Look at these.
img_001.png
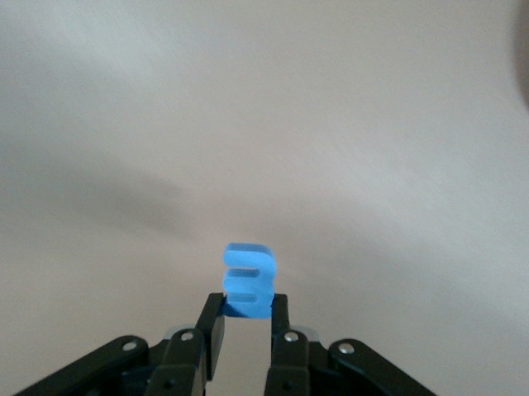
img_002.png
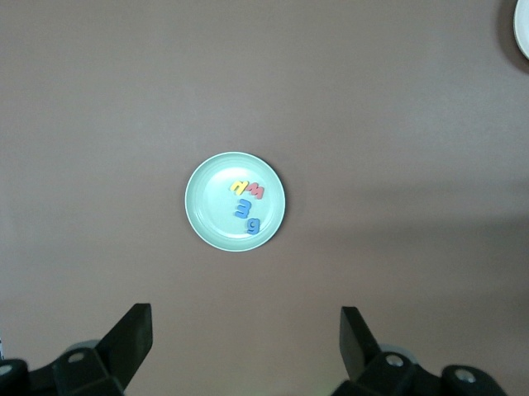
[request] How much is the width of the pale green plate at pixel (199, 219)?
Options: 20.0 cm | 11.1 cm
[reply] 20.0 cm
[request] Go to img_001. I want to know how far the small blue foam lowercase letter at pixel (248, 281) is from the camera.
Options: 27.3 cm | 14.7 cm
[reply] 14.7 cm
